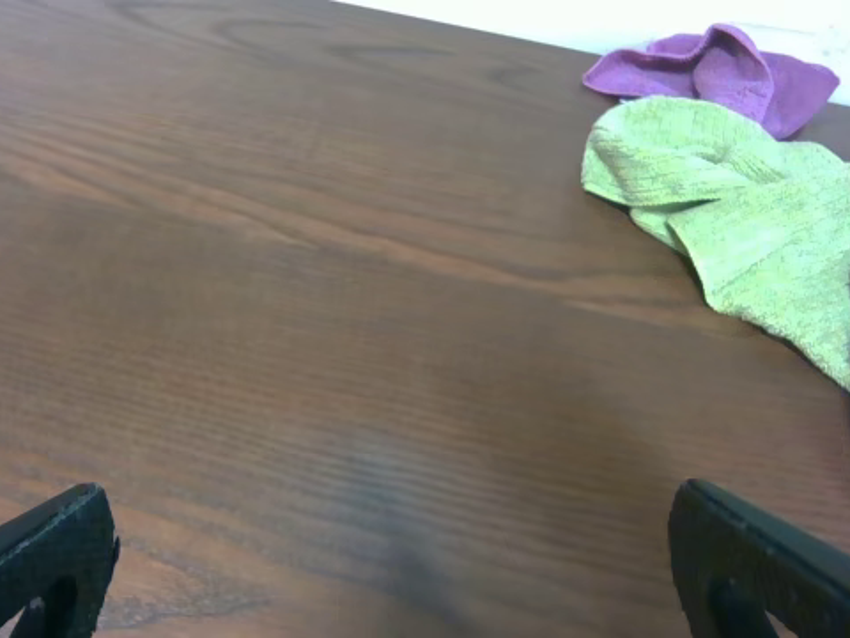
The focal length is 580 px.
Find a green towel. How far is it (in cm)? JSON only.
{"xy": [815, 236], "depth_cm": 31.5}
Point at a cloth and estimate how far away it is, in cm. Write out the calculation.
Position in the image: (771, 87)
Edges: (628, 49), (825, 100)
Apparent size = √((825 − 628)² + (100 − 49)²) = 203 px
Actual size ≈ 15.8 cm
Depth = focal length × actual size ÷ apparent size = 580 × 15.8 ÷ 203 = 45.1 cm
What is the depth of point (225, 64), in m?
0.444
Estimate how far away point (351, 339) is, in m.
0.280
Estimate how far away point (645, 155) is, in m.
0.344
